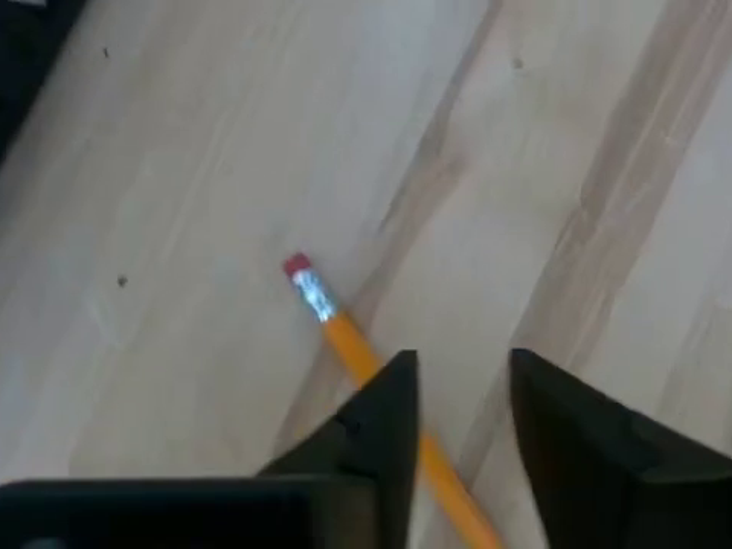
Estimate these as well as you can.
Operator: Now find how far point (671, 435) is from point (490, 412).
[a] 52mm
[b] 76mm
[c] 109mm
Robot: b
Operator: Any idea how far point (688, 104) is from point (382, 317)?
[a] 601mm
[b] 113mm
[c] 198mm
[d] 345mm
Robot: b
Operator: In this image, is point (490, 412) over 300mm away from the camera?
[a] Yes
[b] No
Robot: b
Operator: Point (671, 435) vs point (382, 317), which is nearer the lens?
[a] point (382, 317)
[b] point (671, 435)
Robot: b
Operator: Tell me the distance from the viewpoint to point (438, 163).
[a] 141mm
[b] 50mm
[c] 84mm
[d] 236mm
Robot: a
